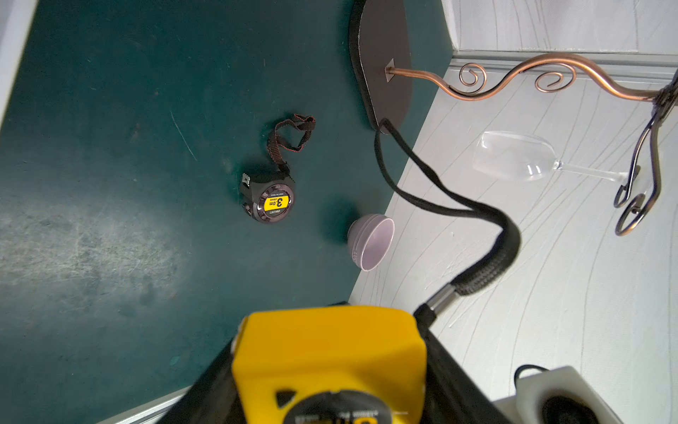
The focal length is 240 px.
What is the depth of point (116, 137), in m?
0.190
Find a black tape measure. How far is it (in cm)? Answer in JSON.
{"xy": [267, 190], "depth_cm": 27.4}
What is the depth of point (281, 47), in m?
0.261
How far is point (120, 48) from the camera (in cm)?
17.5
